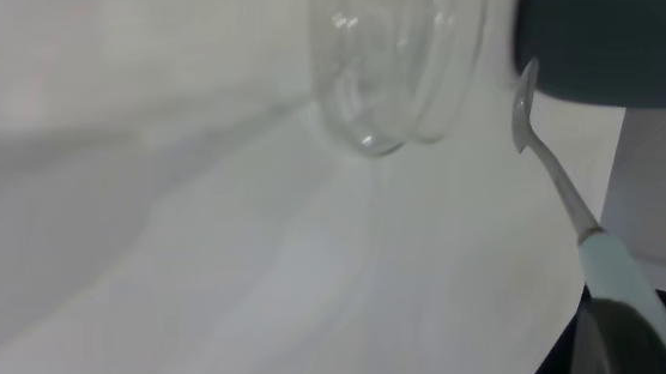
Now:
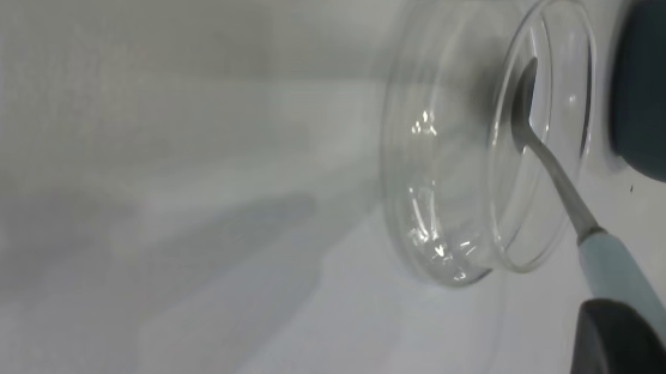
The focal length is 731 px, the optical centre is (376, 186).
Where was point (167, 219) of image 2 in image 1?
[197, 13]
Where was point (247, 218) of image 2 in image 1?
[249, 32]
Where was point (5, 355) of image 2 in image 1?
[90, 81]
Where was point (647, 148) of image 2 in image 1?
[544, 66]
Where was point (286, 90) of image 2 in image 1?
out of view
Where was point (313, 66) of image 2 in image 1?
out of view
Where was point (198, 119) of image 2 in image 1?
out of view
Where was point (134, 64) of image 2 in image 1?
out of view
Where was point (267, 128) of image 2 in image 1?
out of view
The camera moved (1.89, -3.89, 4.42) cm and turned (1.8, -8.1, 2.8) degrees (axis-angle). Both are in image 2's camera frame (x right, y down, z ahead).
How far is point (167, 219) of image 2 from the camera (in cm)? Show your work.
Same point in image 1: (197, 13)
Lens distortion: small
Without the rotation = (197, 13) rotated by (-1.8, 8.1, -2.8) degrees = (297, 47)
Shift in y = 47 - 219 = -172 px
Pixels from centre = 47 - 186 = -139 px
Depth = (focal length * move down - pixels from centre * move ahead) / shift = (731 * (-3.89) - (-139) * 4.42) / (-172) = (-2843.59 - (-614.38)) / (-172) = -2229.21 / (-172) = 13.0 cm
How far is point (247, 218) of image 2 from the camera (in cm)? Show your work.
Same point in image 1: (249, 32)
Lens distortion: small
Without the rotation = (249, 32) rotated by (-1.8, 8.1, -2.8) degrees = (347, 62)
Shift in y = 62 - 218 = -156 px
Pixels from centre = 62 - 186 = -124 px
Depth = (focal length * move down - pixels from centre * move ahead) / shift = (731 * (-3.89) - (-124) * 4.42) / (-156) = (-2843.59 - (-548.08)) / (-156) = -2295.51 / (-156) = 14.7 cm
